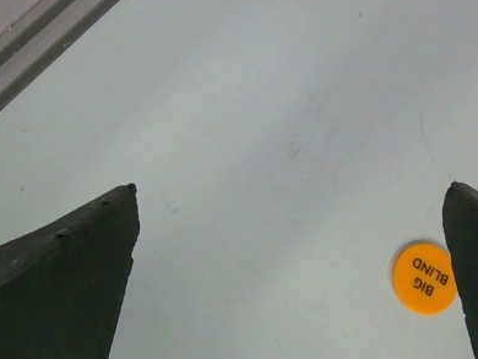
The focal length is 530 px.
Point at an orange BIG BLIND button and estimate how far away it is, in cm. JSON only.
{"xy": [422, 270], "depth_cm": 37.2}
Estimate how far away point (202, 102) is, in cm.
37.8
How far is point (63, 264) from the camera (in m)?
0.10
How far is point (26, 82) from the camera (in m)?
0.37
